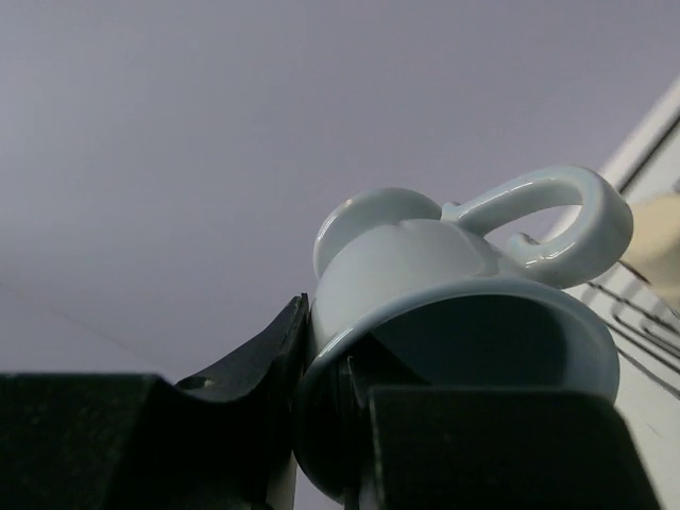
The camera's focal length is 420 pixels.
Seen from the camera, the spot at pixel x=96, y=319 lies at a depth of 64.0 cm.
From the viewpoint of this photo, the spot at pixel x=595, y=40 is 52.9 cm away.
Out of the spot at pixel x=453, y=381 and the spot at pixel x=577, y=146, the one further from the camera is the spot at pixel x=577, y=146.
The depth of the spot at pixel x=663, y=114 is 54.0 cm.
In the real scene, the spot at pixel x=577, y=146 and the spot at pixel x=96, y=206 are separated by 67.9 cm, point to point.
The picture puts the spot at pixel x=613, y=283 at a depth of 46.2 cm.
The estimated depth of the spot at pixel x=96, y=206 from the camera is 58.5 cm.
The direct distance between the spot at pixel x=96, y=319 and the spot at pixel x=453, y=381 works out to 65.4 cm.
